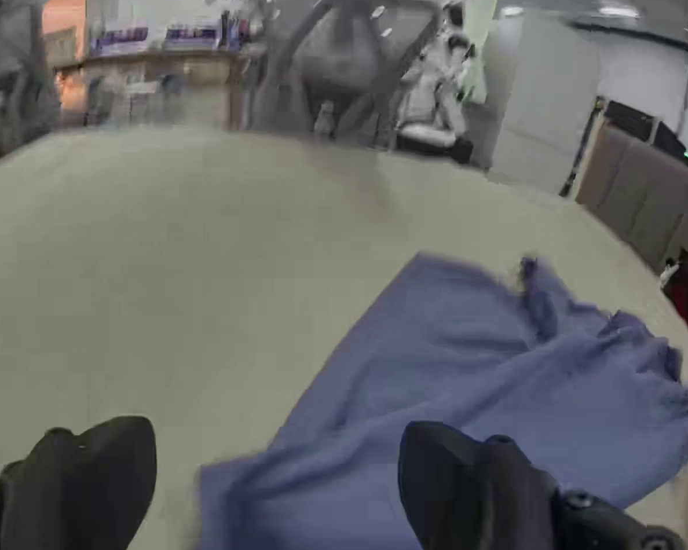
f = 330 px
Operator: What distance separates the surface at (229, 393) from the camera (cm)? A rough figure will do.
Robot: approximately 24 cm
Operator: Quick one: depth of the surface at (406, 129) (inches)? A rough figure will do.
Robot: approximately 109 in
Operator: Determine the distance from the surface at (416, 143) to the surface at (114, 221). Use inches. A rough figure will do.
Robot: approximately 109 in
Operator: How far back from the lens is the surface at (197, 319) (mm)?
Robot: approximately 287 mm
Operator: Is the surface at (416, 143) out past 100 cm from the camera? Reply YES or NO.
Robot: YES
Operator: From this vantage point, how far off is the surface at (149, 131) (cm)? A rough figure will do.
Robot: approximately 81 cm
